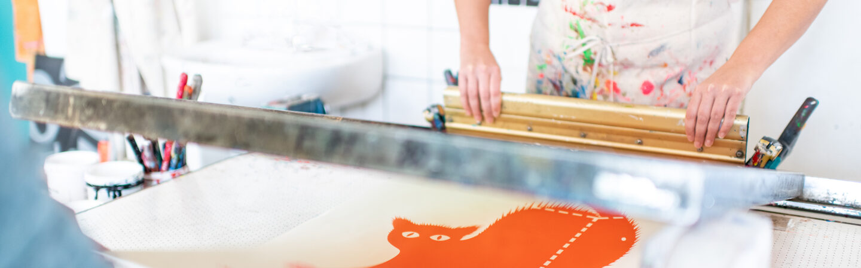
depth from camera for the plastic cup at column 68, row 174
The plastic cup at column 68, row 174 sits about 1.60 m away.
depth from camera for the white sink at column 272, row 78
The white sink at column 272, row 78 sits about 2.00 m away.
depth from camera for the paint jar at column 113, row 180
The paint jar at column 113, row 180 sits about 1.42 m away.
depth from camera for the gold metal squeegee bar at column 596, row 126
The gold metal squeegee bar at column 596, row 126 sits about 1.28 m away.
depth from camera for the point at column 850, row 127
The point at column 850, row 127 sits about 1.87 m away.
depth from camera for the point at column 591, row 21
The point at column 591, row 21 sits about 1.48 m away.
